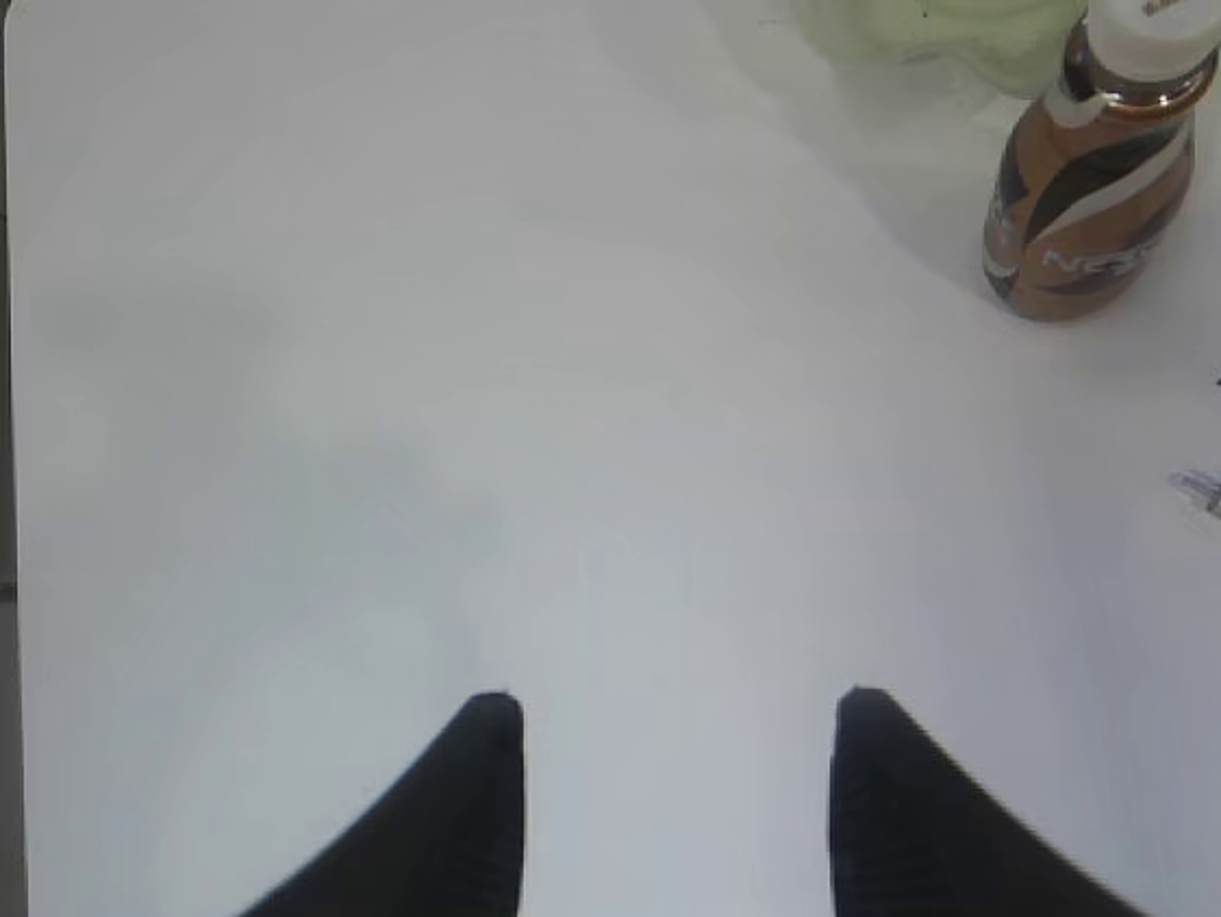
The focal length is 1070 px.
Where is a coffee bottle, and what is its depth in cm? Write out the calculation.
Pixel: (1100, 183)
Endpoints: (1012, 128), (1191, 175)
Apparent span = sqrt((1191 - 1012)^2 + (175 - 128)^2) = 185 px
Physical span ≈ 5.3 cm
Depth = focal length * physical span / apparent span = 1070 * 5.3 / 185 = 30.7 cm
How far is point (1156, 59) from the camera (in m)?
0.260
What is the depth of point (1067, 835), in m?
0.372
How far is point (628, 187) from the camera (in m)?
0.453
